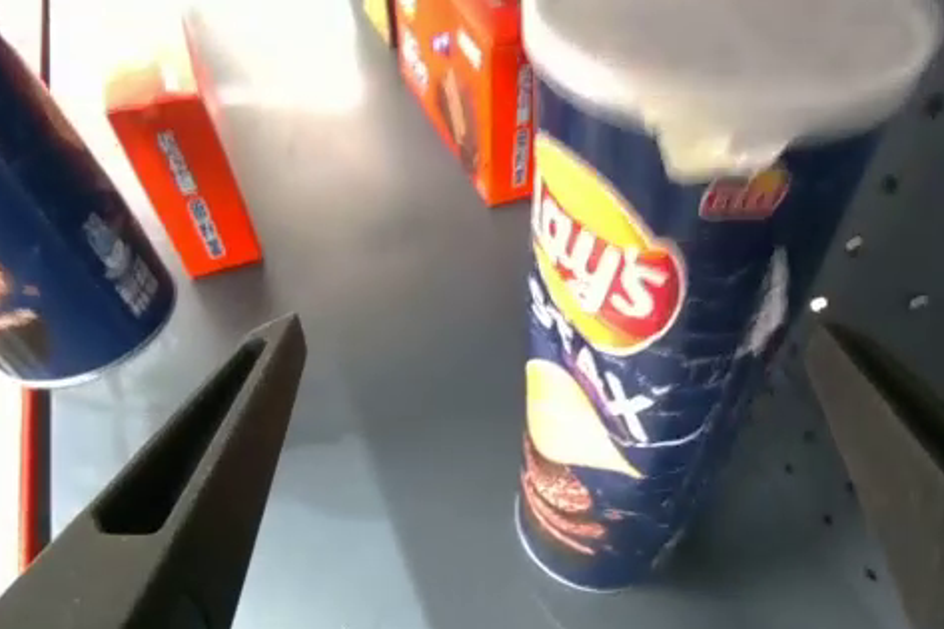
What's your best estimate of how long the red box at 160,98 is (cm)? Approximately 10.6 centimeters
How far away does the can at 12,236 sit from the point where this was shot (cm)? Approximately 18.9 centimeters
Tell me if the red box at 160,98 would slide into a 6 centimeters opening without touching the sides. Yes
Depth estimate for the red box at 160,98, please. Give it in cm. Approximately 28.3 centimeters
